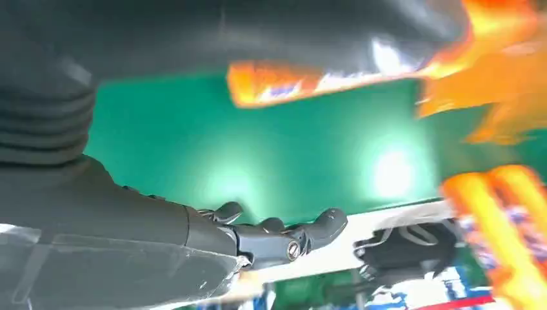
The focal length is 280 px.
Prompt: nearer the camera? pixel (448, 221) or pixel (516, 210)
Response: pixel (516, 210)

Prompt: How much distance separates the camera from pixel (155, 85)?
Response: 0.318 m

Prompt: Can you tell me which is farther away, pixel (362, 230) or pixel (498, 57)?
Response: pixel (362, 230)

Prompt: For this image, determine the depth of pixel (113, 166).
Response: 0.429 m

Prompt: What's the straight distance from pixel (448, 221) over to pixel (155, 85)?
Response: 0.790 m

